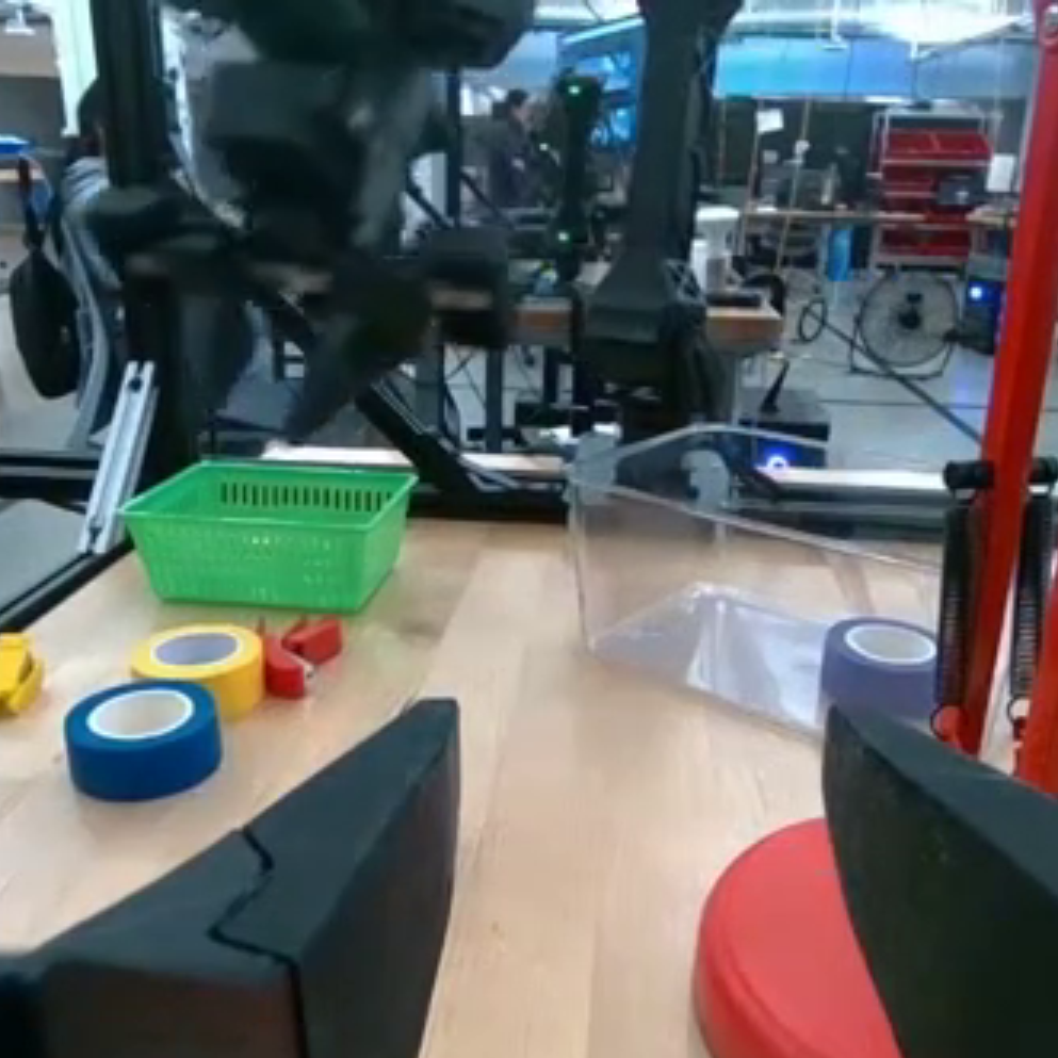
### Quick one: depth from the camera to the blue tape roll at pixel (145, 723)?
0.436 meters.

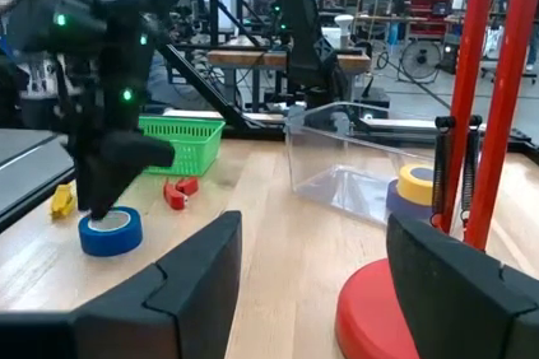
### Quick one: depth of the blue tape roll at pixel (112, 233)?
0.408 meters.

